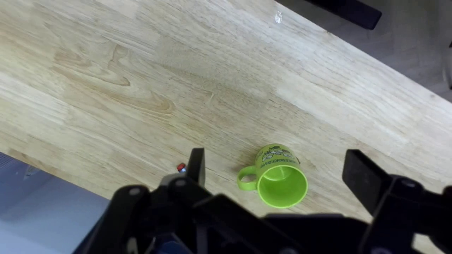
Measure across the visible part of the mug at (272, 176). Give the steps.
True span ≈ 11.0 cm
Edges: (255, 159), (299, 202)
Span in pixels = sqrt((299 - 255)^2 + (202 - 159)^2) = 62 px
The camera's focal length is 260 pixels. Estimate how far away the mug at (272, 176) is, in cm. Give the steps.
Depth = focal length * true span / span in pixels = 260 * 11.0 / 62 = 46.1 cm
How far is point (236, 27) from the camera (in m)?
0.453
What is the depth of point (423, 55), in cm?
124.4
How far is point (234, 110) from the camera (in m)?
0.502
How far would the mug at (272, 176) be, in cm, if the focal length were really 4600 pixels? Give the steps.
Depth = focal length * true span / span in pixels = 4600 * 11.0 / 62 = 816.1 cm
